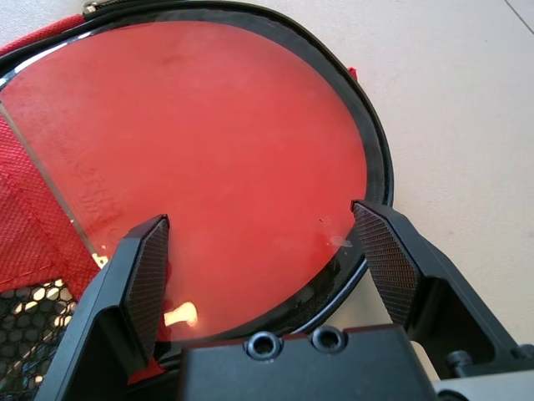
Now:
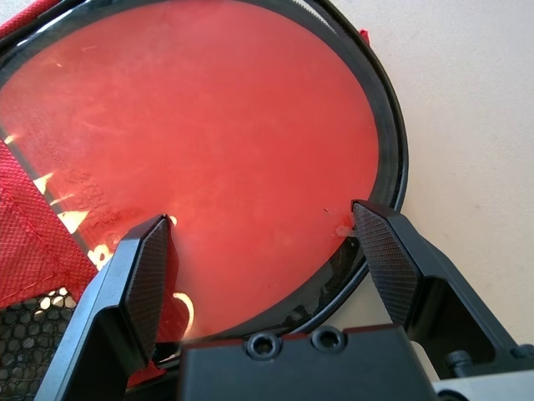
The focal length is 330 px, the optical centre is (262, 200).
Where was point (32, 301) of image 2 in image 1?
[26, 290]
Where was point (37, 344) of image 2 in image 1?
[25, 337]
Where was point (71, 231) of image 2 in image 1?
[73, 223]
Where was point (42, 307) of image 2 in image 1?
[36, 297]
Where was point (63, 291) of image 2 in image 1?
[60, 283]
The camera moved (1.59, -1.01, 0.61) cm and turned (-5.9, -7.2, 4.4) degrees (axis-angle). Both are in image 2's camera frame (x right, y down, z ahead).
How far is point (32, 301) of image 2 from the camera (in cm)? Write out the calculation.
Same point in image 1: (26, 290)
Lens distortion: small
Corrected for the turn = (26, 290) rotated by (5.9, 7.2, -4.4) degrees = (94, 264)
Disparity in x = 94 - 32 = 62 px
Pixels from centre = 94 - 262 = -168 px
Depth = (focal length * move right - pixels from centre * move ahead) / disparity = (330 * 1.59 - (-168) * 0.61) / 62 = (524.7 - (-102.48)) / 62 = 627.18 / 62 = 10.1 cm
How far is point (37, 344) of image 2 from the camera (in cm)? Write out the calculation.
Same point in image 1: (25, 337)
Lens distortion: small
Corrected for the turn = (25, 337) rotated by (5.9, 7.2, -4.4) degrees = (98, 305)
Disparity in x = 98 - 37 = 61 px
Pixels from centre = 98 - 262 = -164 px
Depth = (focal length * move right - pixels from centre * move ahead) / disparity = (330 * 1.59 - (-164) * 0.61) / 61 = (524.7 - (-100.04)) / 61 = 624.74 / 61 = 10.2 cm
